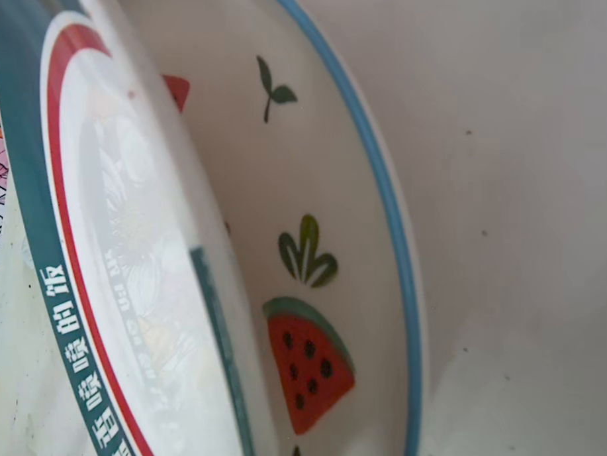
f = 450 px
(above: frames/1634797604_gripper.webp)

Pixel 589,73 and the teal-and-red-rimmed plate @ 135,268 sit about 5.9 inches from each other.
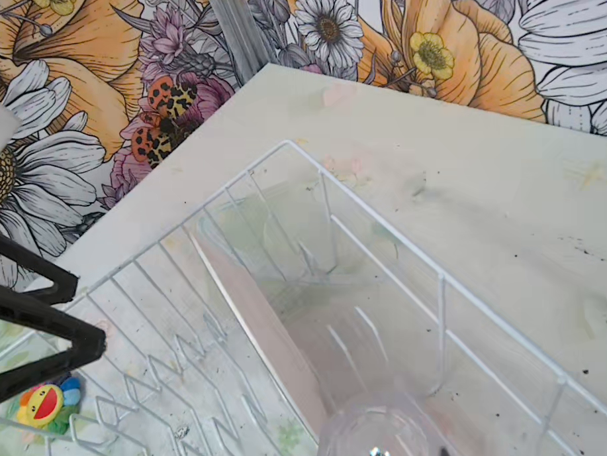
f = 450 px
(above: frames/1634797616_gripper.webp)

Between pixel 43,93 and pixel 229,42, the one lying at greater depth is pixel 229,42.
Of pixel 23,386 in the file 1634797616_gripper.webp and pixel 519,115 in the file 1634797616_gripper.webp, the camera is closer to pixel 23,386 in the file 1634797616_gripper.webp.
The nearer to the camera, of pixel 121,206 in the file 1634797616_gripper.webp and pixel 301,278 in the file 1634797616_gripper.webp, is pixel 301,278 in the file 1634797616_gripper.webp.
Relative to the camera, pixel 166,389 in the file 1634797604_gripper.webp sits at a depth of 6.2 inches.
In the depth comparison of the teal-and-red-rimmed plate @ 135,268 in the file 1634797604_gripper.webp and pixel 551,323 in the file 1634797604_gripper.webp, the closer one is pixel 551,323 in the file 1634797604_gripper.webp.
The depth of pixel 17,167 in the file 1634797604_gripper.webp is 7.5 inches.
